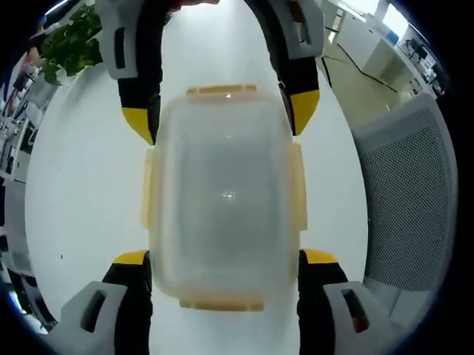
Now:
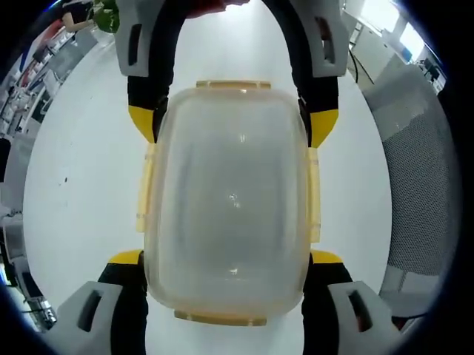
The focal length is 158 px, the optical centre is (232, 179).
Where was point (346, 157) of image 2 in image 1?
hidden
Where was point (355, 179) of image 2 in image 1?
hidden
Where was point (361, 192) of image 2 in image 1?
hidden
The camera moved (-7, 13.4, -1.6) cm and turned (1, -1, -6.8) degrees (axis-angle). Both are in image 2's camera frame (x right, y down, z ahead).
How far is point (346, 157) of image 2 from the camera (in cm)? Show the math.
In image 1: hidden, so can't triangulate
Depth by eye ≈ 16.6 cm
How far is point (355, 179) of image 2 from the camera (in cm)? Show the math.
In image 1: hidden, so can't triangulate
Depth by eye ≈ 15.9 cm
